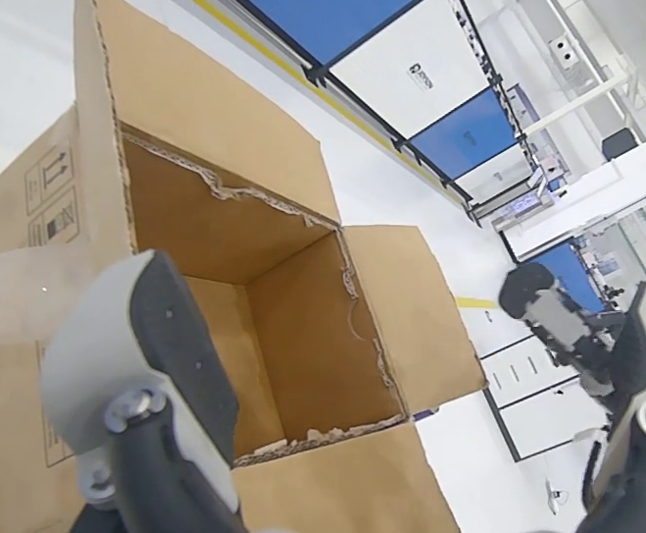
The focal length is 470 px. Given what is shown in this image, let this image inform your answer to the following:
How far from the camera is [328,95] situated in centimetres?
336.4

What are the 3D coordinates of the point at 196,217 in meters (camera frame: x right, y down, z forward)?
(-0.113, -0.045, 0.446)

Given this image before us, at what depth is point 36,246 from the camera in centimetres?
29.7

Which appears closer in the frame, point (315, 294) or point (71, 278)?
point (71, 278)

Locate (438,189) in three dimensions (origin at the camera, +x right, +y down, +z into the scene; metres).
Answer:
(1.222, -0.815, 4.850)

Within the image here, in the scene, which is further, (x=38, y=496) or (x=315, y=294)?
(x=315, y=294)

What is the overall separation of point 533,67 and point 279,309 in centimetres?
663.8

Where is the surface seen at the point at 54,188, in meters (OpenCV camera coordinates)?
(-0.160, -0.046, 0.305)

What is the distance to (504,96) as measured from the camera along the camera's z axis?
386.3cm

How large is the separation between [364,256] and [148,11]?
6.139 ft

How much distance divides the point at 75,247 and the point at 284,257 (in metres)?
0.31

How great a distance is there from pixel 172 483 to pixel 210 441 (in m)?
0.02

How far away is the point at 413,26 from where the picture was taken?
9.720 ft

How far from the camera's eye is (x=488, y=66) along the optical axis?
3.46m

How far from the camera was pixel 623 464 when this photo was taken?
7.1 centimetres

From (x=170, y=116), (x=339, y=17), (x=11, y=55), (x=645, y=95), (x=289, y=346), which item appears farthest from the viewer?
(x=645, y=95)

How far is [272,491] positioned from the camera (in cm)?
28.8

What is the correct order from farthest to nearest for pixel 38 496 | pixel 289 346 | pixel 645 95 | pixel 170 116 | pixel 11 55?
1. pixel 645 95
2. pixel 11 55
3. pixel 289 346
4. pixel 170 116
5. pixel 38 496

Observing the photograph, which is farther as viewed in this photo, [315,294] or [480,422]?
[480,422]

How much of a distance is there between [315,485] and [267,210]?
0.26 metres

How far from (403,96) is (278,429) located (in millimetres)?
3499

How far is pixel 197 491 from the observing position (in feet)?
0.26

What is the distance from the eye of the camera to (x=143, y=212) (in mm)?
417
